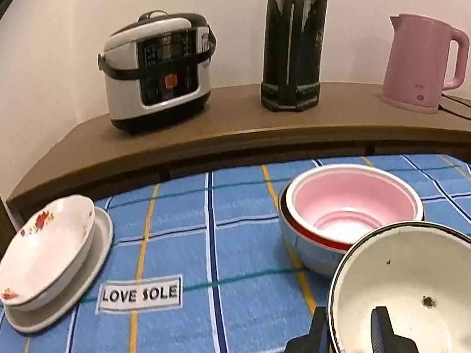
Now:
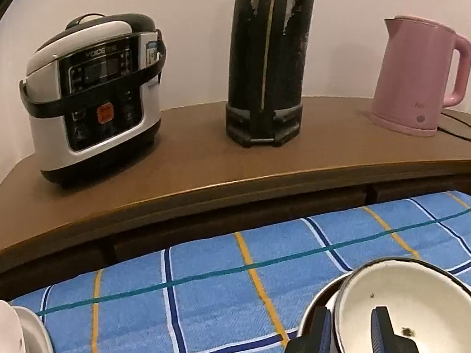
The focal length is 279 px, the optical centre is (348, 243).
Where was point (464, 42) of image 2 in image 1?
[461, 34]
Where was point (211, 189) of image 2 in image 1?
[246, 134]
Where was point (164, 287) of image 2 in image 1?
[206, 190]
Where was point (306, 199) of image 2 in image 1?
[317, 147]
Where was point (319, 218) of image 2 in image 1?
[325, 160]
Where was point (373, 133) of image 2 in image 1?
[379, 107]
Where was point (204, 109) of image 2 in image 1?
[245, 89]
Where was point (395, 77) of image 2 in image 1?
[399, 64]
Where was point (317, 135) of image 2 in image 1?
[332, 107]
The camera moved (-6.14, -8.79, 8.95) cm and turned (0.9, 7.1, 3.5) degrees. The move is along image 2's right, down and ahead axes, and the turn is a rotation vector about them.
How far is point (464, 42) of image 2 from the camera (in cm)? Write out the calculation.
In image 1: (461, 34)
Lens distortion: too large to triangulate
Depth ≈ 40.6 cm
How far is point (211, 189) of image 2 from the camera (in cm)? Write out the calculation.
In image 1: (246, 134)
Lens distortion: too large to triangulate
Depth ≈ 25.3 cm
